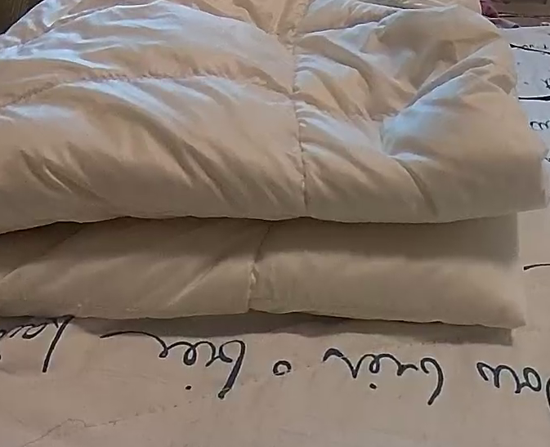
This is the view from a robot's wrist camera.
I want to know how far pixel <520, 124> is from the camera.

roughly 159 mm

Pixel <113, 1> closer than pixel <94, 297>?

no

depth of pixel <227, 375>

roughly 166 mm

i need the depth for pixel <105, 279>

roughly 179 mm

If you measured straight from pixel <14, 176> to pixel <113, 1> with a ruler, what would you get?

roughly 95 mm

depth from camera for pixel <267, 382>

roughly 162 mm

